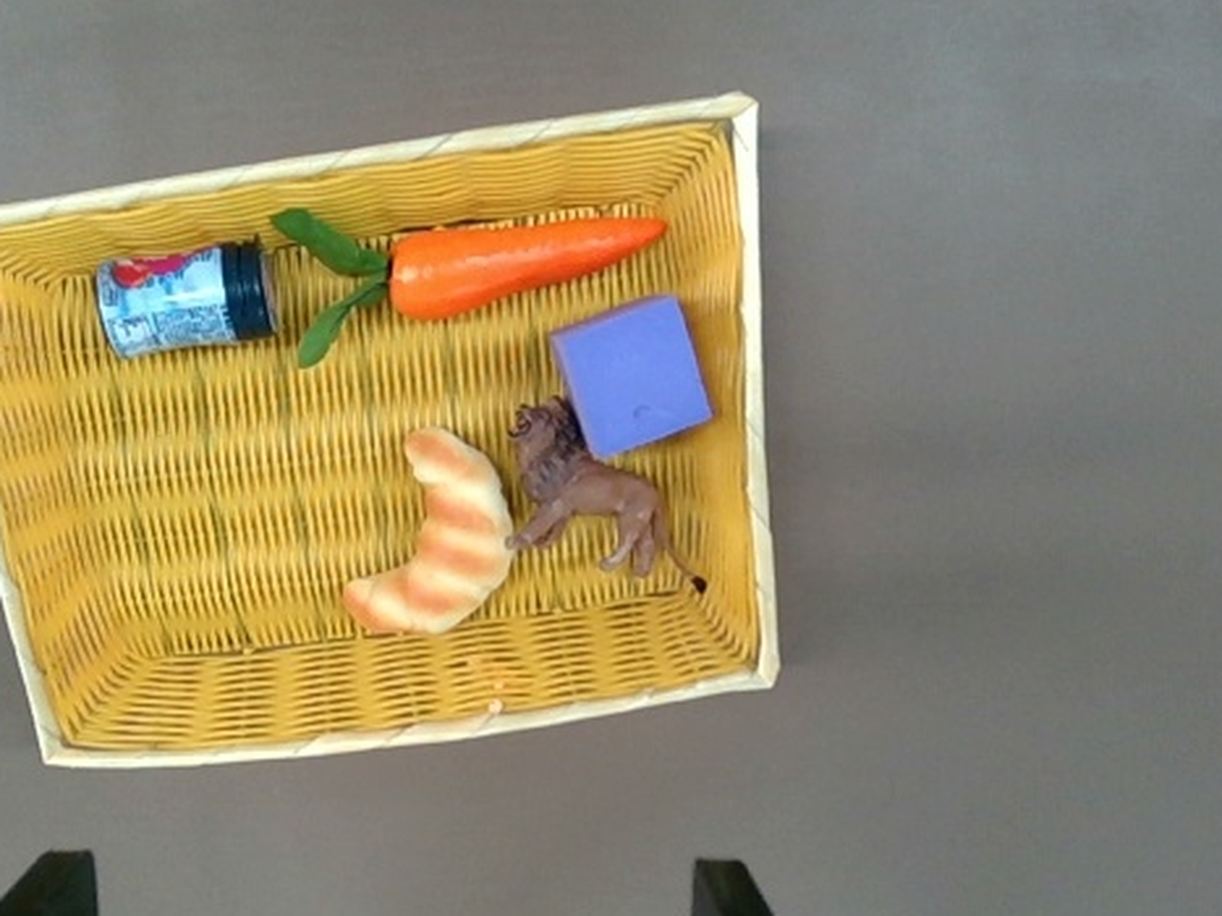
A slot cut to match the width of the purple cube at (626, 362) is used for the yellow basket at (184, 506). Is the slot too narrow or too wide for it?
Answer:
too narrow
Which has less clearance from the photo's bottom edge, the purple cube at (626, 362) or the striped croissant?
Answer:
the striped croissant
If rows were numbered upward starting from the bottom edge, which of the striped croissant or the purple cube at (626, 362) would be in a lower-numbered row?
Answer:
the striped croissant
